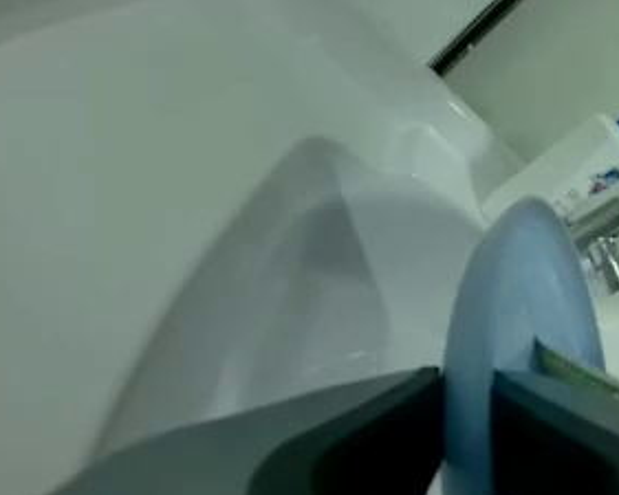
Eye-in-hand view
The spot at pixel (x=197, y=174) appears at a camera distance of 17 cm.
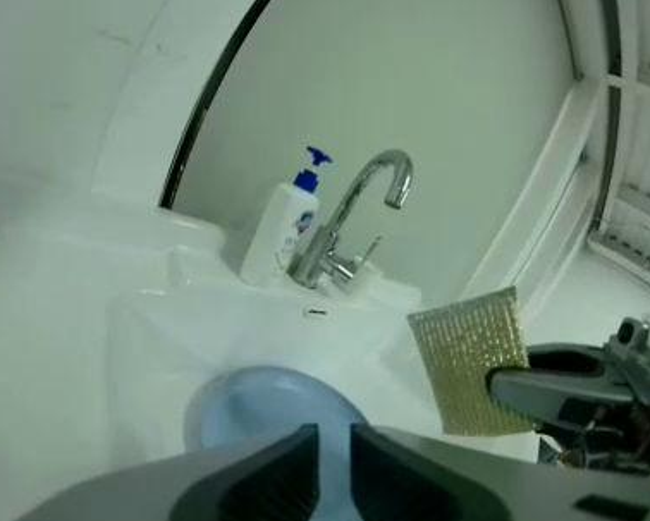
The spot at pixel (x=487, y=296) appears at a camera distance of 17 cm.
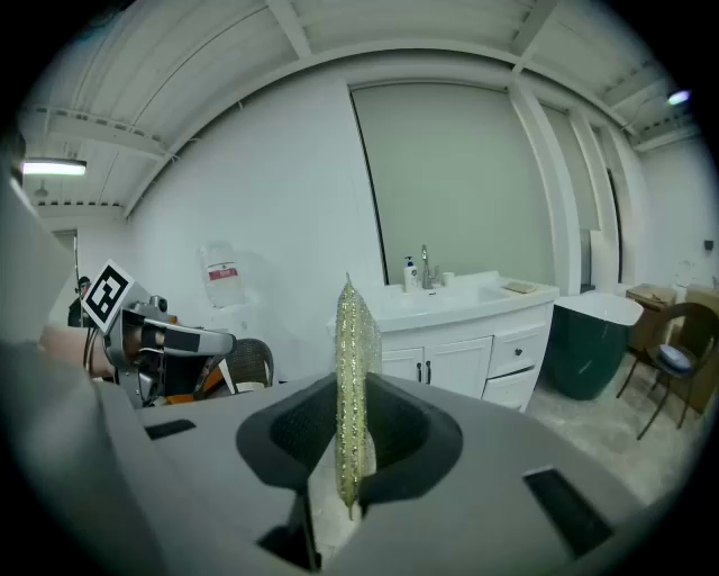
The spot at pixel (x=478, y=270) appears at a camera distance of 107 cm.
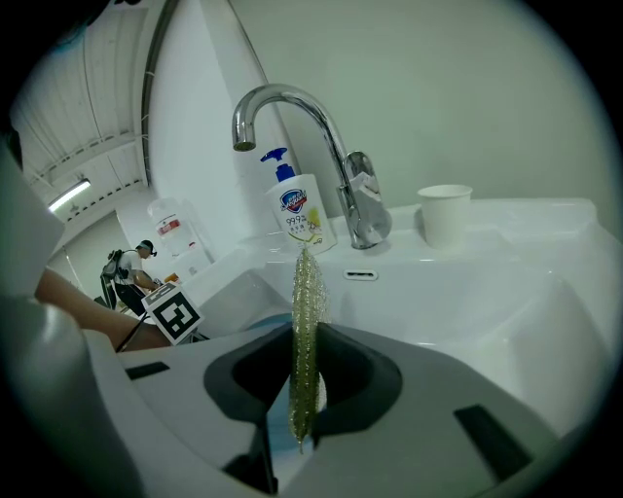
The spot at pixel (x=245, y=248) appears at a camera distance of 53 cm.
